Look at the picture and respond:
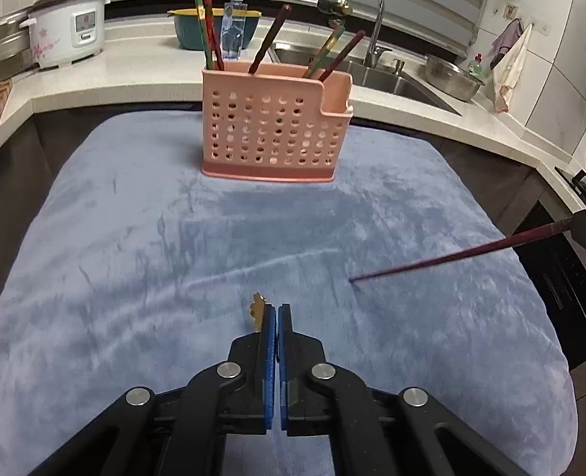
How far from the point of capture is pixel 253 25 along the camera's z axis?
0.660m

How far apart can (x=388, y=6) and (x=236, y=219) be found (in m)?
1.151

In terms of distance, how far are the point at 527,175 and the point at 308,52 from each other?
0.928m

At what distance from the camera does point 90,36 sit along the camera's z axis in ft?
1.693

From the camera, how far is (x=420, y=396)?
0.217ft

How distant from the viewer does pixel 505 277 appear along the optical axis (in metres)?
0.333

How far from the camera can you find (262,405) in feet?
0.228

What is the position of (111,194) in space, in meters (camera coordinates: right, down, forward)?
(-0.224, -0.053, 0.313)

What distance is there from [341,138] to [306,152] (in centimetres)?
4.9

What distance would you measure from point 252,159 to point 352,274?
18.7cm

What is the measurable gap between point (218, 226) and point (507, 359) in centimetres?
36.2

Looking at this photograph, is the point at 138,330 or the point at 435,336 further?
the point at 435,336

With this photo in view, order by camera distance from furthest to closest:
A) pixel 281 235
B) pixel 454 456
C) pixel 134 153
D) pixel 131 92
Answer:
1. pixel 131 92
2. pixel 134 153
3. pixel 281 235
4. pixel 454 456

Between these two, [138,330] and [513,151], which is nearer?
[138,330]

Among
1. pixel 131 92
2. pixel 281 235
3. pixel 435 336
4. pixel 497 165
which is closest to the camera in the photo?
pixel 435 336

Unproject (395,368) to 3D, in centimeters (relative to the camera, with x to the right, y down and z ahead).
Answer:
(9.2, 11.6, 23.2)

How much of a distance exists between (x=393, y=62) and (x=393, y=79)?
0.444 ft

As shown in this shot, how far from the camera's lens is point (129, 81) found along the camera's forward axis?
456 millimetres

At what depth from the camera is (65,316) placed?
0.197 metres

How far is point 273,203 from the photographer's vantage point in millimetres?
350

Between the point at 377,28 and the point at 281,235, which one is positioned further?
the point at 377,28

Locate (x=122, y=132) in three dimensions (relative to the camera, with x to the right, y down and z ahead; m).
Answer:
(-0.289, -0.180, 0.419)

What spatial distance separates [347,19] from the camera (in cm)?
93.0
